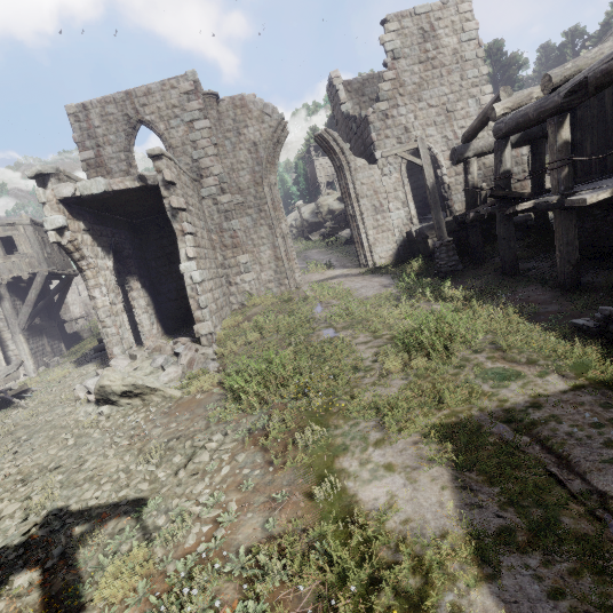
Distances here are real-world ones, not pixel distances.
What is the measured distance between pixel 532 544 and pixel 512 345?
4.11 m

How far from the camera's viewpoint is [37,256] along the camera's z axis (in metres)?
18.5

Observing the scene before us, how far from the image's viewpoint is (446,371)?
652cm

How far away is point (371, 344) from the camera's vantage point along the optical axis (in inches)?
335

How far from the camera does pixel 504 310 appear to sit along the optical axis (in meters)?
8.76

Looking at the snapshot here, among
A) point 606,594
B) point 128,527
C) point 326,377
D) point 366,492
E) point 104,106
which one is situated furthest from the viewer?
point 104,106

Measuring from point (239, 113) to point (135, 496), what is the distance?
16.0 m

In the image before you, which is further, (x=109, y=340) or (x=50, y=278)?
(x=50, y=278)

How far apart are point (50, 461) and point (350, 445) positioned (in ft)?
20.2

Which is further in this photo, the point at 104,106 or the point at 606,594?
the point at 104,106

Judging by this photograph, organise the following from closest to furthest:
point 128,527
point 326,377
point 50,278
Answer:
point 128,527 → point 326,377 → point 50,278

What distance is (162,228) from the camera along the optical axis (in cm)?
1629

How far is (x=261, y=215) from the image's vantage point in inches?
667

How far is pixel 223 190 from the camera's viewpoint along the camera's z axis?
16244 millimetres

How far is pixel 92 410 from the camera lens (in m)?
9.18

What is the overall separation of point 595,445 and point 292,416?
409cm

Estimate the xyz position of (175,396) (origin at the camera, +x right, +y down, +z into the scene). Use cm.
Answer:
(-307, 208, 850)

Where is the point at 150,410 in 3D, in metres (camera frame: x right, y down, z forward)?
(-3.58, 2.35, 8.32)

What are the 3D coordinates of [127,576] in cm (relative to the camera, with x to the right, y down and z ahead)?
(-192, 288, 396)

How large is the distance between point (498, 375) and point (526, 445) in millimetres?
1715

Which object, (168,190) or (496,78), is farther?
(496,78)

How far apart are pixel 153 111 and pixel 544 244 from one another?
16.6 m

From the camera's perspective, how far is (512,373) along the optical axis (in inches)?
232
